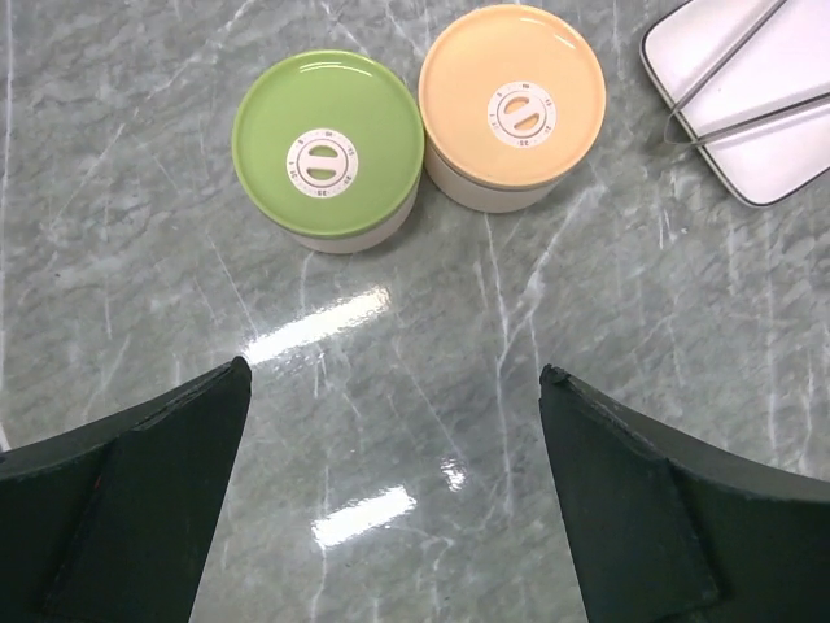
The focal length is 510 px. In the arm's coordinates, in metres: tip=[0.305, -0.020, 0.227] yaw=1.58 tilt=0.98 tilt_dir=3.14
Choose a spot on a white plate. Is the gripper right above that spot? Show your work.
White plate: pixel (765, 162)
Spot straight below the gripper: (399, 369)
Gap right in the picture ≈ 0.256 m
Gap up in the picture ≈ 0.149 m
Picture right, in the arm's axes = (cos(yaw), sin(yaw)) = (cos(1.58), sin(1.58)) = (-0.009, 1.000)
Picture up, in the arm's axes = (-sin(yaw), cos(yaw)) = (-1.000, -0.009)
Move = gap right × picture right + gap up × picture up = 0.256 × (-0.009, 1.000) + 0.149 × (-1.000, -0.009) = (-0.151, 0.255) m
Goal = tip + move = (0.305, -0.020) + (-0.151, 0.255) = (0.154, 0.235) m
Distance to move = √((-0.151)² + 0.255²) = 0.296 m
Lined up (within 0.02 m)? 0.296 ≥ 0.02, so no
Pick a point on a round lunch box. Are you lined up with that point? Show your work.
Round lunch box: pixel (511, 85)
Spot straight below the gripper: (399, 369)
Gap right in the picture ≈ 0.067 m
Gap up in the picture ≈ 0.174 m
Picture right, in the arm's axes = (cos(yaw), sin(yaw)) = (cos(1.58), sin(1.58)) = (-0.009, 1.000)
Picture up, in the arm's axes = (-sin(yaw), cos(yaw)) = (-1.000, -0.009)
Move = gap right × picture right + gap up × picture up = 0.067 × (-0.009, 1.000) + 0.174 × (-1.000, -0.009) = (-0.175, 0.065) m
Goal = tip + move = (0.305, -0.020) + (-0.175, 0.065) = (0.130, 0.045) m
Distance to move = √((-0.175)² + 0.065²) = 0.187 m
Lined up (within 0.02 m)? 0.187 ≥ 0.02, so no
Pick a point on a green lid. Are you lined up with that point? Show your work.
Green lid: pixel (327, 126)
Spot straight below the gripper: (399, 369)
Gap right in the picture ≈ -0.046 m
Gap up in the picture ≈ 0.146 m
Picture right, in the arm's axes = (cos(yaw), sin(yaw)) = (cos(1.58), sin(1.58)) = (-0.009, 1.000)
Picture up, in the arm's axes = (-sin(yaw), cos(yaw)) = (-1.000, -0.009)
Move = gap right × picture right + gap up × picture up = -0.046 × (-0.009, 1.000) + 0.146 × (-1.000, -0.009) = (-0.146, -0.047) m
Goal = tip + move = (0.305, -0.020) + (-0.146, -0.047) = (0.159, -0.067) m
Distance to move = √((-0.146)² + (-0.047)²) = 0.153 m
Lined up (within 0.02 m)? 0.153 ≥ 0.02, so no
